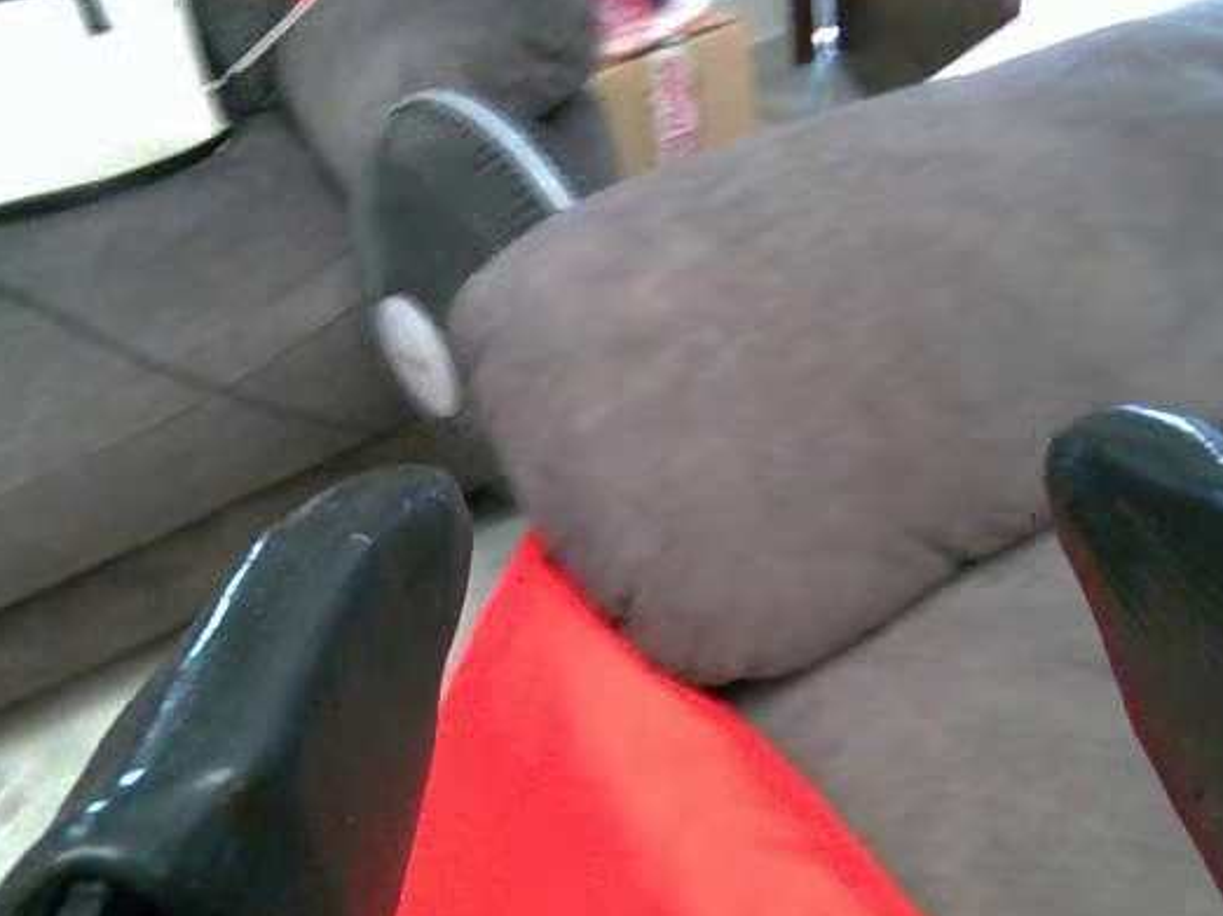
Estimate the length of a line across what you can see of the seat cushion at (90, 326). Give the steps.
Physical size ~ 33.8 cm
Endpoints: (49, 213), (166, 532)
Apparent size = sqrt((166 - 49)**2 + (532 - 213)**2) = 340 px
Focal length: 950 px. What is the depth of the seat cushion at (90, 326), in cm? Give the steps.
Distance = focal length * physical size / apparent size = 950 * 33.8 / 340 = 94.4 cm
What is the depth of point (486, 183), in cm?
65.3
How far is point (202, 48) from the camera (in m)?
1.077
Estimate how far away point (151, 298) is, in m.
0.869
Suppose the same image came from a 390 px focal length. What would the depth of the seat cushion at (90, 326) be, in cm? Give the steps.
Distance = focal length * physical size / apparent size = 390 * 33.8 / 340 = 38.8 cm
